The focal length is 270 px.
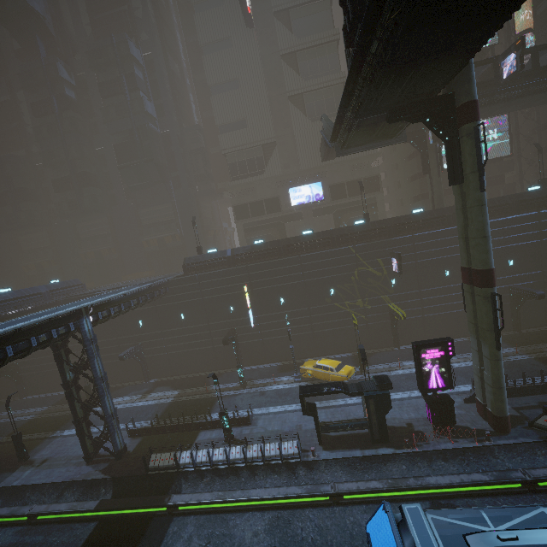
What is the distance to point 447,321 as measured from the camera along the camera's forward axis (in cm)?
2966

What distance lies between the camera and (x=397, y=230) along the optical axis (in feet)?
96.0

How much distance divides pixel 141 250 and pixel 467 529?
166 feet

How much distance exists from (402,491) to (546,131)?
156 ft

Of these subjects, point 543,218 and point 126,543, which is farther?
point 543,218

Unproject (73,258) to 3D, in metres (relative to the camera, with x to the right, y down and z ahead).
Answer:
(-36.19, -2.71, 49.59)

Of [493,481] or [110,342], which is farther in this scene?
[110,342]

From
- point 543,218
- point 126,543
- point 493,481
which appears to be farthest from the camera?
point 543,218

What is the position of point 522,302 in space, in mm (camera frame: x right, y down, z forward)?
(24652, 2918, 27062)

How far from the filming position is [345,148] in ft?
71.9

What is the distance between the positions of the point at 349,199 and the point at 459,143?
28318mm

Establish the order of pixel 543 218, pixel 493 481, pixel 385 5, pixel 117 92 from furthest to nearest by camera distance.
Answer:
pixel 117 92
pixel 543 218
pixel 493 481
pixel 385 5

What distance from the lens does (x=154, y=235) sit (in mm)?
46031

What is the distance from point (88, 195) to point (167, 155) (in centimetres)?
1413

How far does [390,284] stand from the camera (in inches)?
1172

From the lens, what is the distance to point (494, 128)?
117 ft

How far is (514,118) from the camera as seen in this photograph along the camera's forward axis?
119 ft

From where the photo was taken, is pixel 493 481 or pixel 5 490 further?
pixel 5 490

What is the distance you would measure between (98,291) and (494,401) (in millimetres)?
39383

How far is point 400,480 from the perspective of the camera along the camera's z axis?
50.0 ft

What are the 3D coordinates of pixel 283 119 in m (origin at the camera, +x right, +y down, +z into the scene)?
(1.54, -24.11, 42.75)

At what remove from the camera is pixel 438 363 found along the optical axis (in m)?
17.1

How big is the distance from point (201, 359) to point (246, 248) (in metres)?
14.7
